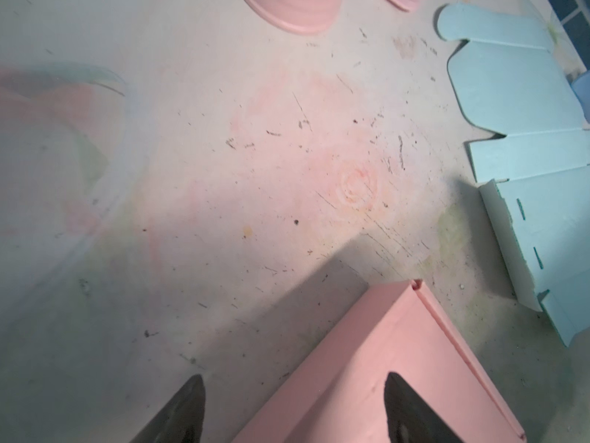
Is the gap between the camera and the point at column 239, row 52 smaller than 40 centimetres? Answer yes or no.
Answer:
Yes
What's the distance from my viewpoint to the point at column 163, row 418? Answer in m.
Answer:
0.068
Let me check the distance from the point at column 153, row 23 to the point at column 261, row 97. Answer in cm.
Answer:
7.9
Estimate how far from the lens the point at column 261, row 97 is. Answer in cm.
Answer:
18.3
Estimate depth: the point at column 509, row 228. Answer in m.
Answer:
0.195
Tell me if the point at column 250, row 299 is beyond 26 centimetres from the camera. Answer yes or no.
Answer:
No
